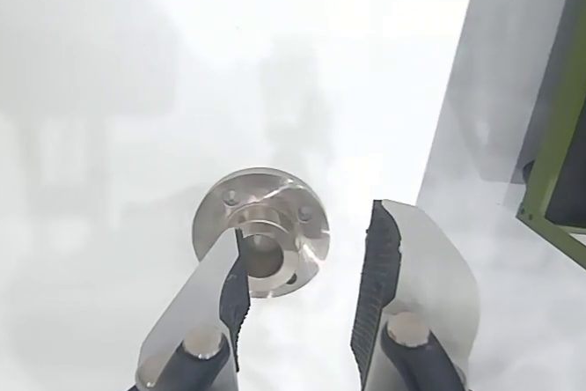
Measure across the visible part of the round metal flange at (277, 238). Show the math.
Real size ≈ 5.3 cm
Endpoints: (209, 191), (319, 267)
Apparent size = √((319 − 209)² + (267 − 191)²) = 134 px
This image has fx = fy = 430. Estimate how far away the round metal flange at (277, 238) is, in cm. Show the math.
Depth = focal length × real size / apparent size = 430 × 5.3 / 134 = 17.0 cm
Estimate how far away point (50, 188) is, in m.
0.168
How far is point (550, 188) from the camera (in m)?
0.666
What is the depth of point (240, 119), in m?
0.158
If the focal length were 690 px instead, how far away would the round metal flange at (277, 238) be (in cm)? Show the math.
Depth = focal length × real size / apparent size = 690 × 5.3 / 134 = 27.3 cm
